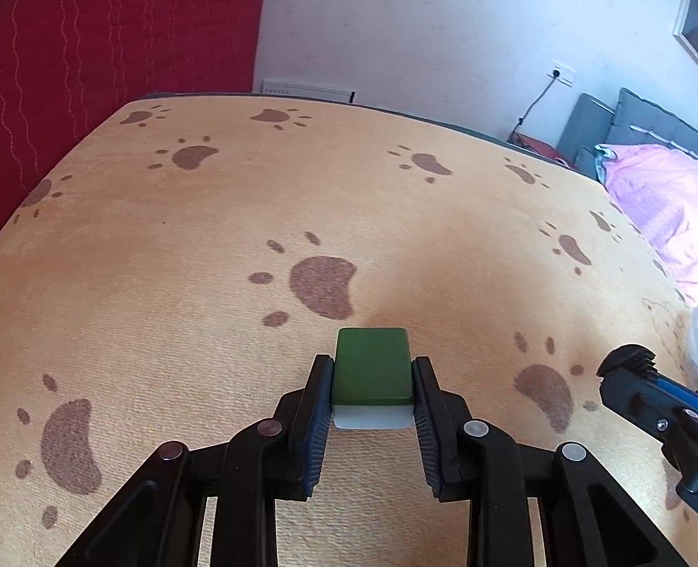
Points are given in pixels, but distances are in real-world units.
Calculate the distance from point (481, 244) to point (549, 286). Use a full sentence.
The real-world distance between point (481, 244) and point (549, 286) is approximately 6.4 cm.
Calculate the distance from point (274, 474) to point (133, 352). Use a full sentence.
The real-world distance between point (274, 474) and point (133, 352) is approximately 10.4 cm.
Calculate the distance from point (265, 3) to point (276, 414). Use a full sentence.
The real-world distance between point (265, 3) and point (276, 414) is approximately 150.6 cm.
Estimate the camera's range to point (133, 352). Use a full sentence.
Looking through the camera, point (133, 352) is about 13.0 cm away.
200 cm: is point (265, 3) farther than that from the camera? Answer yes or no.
No.
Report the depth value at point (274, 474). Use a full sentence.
The distance from the camera to point (274, 474) is 6.8 cm.
